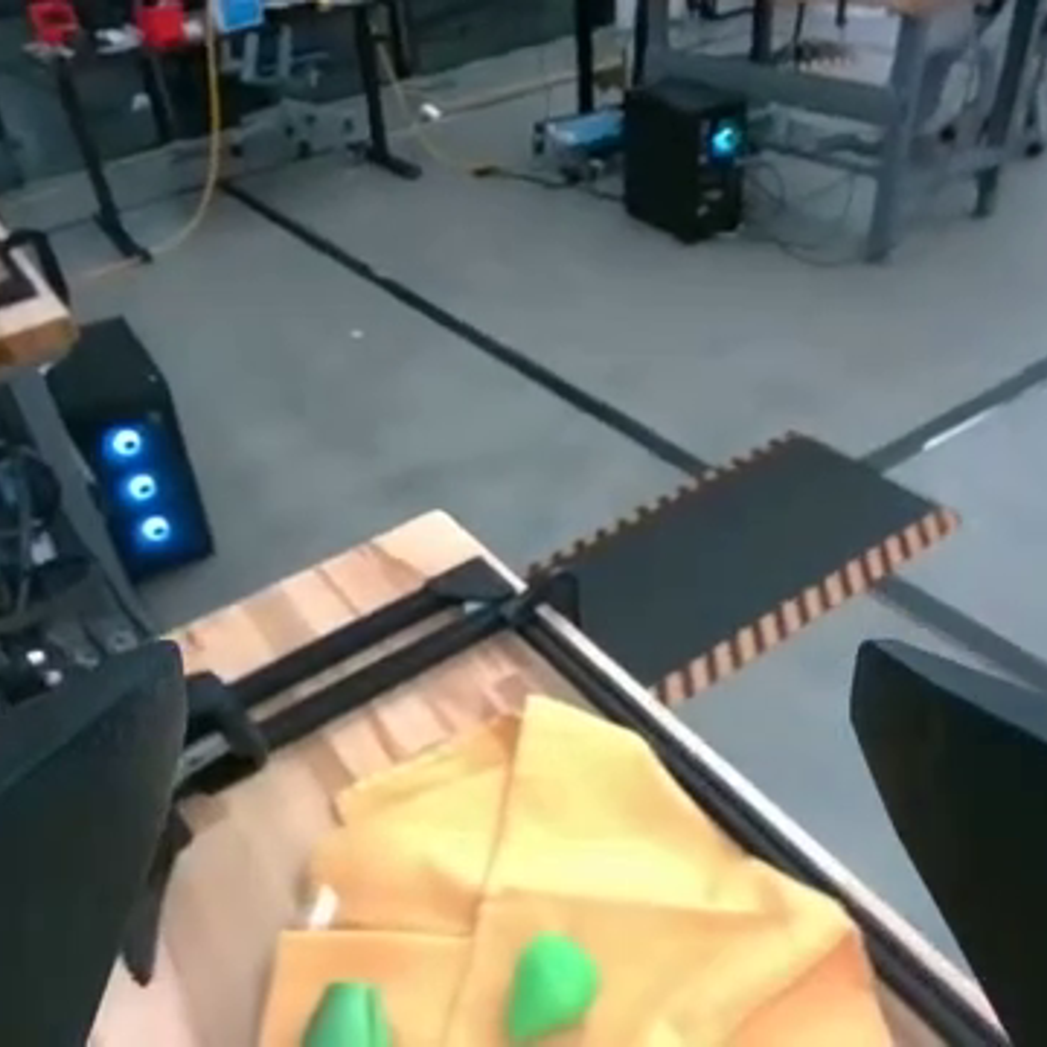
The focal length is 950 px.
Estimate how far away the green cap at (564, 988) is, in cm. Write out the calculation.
Actual size ≈ 4.8 cm
Endpoints: (513, 988), (597, 988)
Size in the image = 597 − 513 = 84 px
Distance = focal length × actual size / size in the image = 950 × 4.8 / 84 = 54.3 cm
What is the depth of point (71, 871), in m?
0.080
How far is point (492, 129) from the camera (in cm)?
482.4
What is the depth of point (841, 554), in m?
2.104
